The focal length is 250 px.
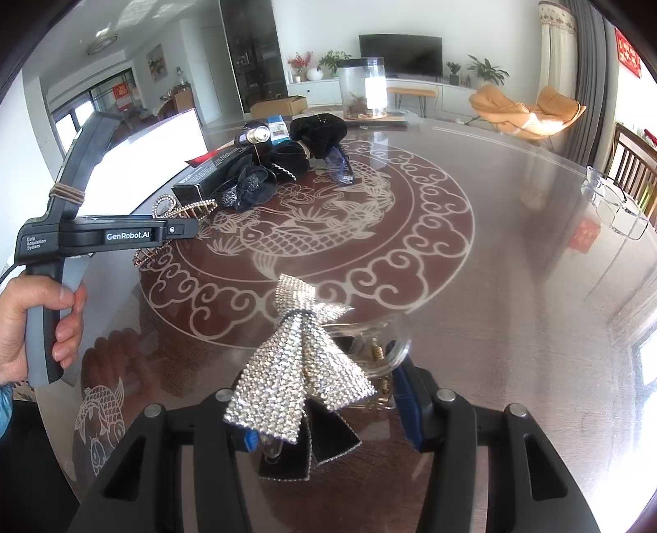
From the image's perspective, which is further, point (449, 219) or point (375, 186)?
point (375, 186)

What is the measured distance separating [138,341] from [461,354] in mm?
222

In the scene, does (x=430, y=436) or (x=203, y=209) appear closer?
(x=430, y=436)

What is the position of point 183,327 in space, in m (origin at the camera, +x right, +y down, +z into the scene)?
(-0.101, 0.041, 0.153)

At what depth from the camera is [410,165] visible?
273mm

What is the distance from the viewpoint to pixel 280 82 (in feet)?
8.716

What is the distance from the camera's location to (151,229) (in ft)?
0.520

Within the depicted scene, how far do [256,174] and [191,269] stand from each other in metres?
0.115

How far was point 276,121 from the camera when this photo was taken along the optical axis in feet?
1.107

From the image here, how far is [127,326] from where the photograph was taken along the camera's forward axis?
16.0 cm

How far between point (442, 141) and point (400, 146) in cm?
8.0

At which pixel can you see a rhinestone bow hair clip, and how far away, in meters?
(300, 369), 0.074 meters

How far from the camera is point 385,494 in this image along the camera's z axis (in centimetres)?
7.6

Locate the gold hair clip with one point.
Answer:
(183, 209)

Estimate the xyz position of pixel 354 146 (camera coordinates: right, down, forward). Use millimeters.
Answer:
(36, -170, 329)

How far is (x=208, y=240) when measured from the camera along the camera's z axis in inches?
8.57

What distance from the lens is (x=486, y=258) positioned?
163 mm

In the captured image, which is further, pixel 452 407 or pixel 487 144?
pixel 487 144

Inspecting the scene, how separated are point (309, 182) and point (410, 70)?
2884mm
